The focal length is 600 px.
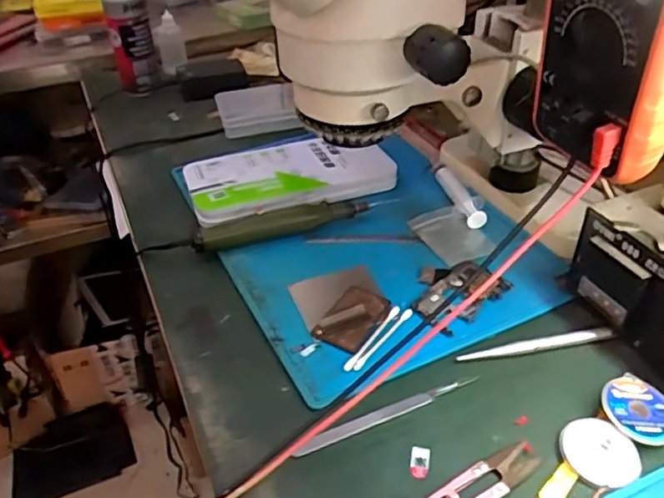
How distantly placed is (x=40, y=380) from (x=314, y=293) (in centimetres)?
99.7

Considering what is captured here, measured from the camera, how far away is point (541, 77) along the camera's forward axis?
1.211 ft

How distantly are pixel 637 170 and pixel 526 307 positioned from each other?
0.480ft

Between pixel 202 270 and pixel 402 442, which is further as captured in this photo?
pixel 202 270

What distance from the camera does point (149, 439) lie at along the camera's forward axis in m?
1.216

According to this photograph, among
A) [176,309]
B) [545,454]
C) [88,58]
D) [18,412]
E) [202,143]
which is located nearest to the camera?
[545,454]

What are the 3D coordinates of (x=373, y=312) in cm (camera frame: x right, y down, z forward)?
(3.1, 4.8, 45.0)

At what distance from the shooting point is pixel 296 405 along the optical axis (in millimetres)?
389

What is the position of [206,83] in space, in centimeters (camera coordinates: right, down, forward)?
(-15.8, -20.9, 75.4)

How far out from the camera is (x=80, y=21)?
2.527ft

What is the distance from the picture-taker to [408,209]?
0.554 meters

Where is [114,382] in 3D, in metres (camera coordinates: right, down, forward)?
(-0.447, 0.274, 1.231)

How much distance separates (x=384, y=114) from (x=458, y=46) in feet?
0.230

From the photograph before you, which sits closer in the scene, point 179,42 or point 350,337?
point 350,337

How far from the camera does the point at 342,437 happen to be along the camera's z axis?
1.217ft

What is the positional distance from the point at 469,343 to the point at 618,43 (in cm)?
21.5

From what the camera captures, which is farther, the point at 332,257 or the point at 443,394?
the point at 332,257

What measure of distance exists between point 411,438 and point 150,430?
0.995 metres

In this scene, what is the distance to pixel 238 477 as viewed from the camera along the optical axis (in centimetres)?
34.5

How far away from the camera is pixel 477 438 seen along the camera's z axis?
367mm

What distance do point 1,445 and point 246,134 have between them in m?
0.885

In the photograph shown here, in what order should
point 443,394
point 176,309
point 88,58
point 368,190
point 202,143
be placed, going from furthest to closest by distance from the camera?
point 88,58 → point 202,143 → point 368,190 → point 176,309 → point 443,394

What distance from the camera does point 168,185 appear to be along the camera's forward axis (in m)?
0.586
